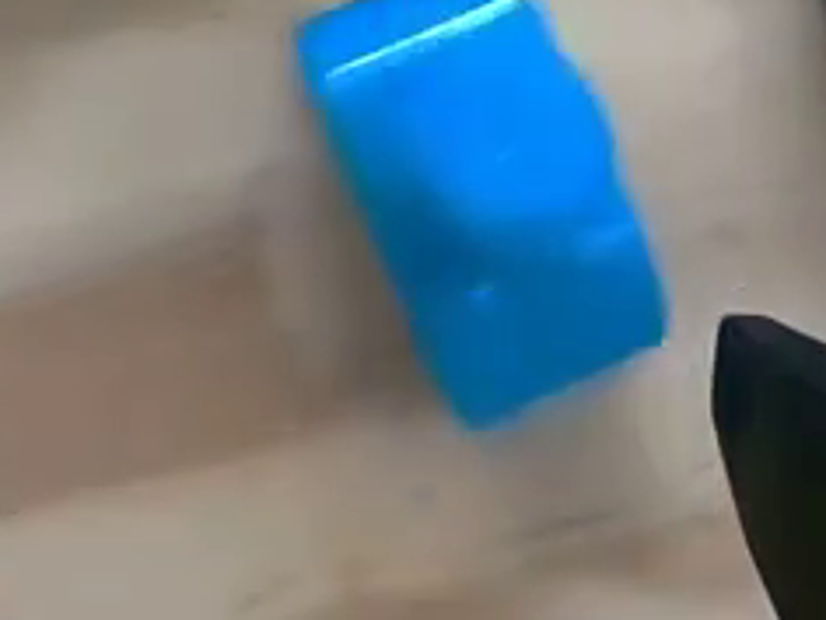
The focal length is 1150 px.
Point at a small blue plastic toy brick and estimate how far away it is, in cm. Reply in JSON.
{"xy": [467, 127], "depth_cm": 13.7}
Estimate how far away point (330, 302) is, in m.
0.185
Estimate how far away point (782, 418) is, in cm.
9.2
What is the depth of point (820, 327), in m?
0.184
